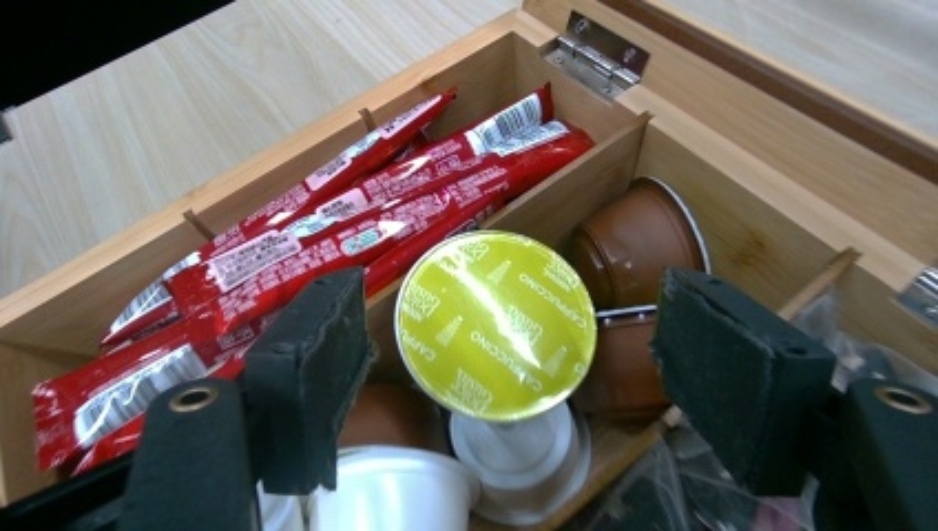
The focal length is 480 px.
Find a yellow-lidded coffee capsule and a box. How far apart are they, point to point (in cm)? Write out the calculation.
Yellow-lidded coffee capsule: pixel (494, 313), depth ≈ 12.6 cm
Box: pixel (795, 193), depth ≈ 13.4 cm
Offset in the image plane ≈ 9.1 cm
Depth offset = 13.4 - 12.6 = 0.8 cm
Distance = √(offset in the image plane² + depth offset²) = √(9.1² + 0.8²) = 9.1 cm
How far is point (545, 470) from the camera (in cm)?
13.9
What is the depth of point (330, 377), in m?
0.07
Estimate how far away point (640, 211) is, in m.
0.16
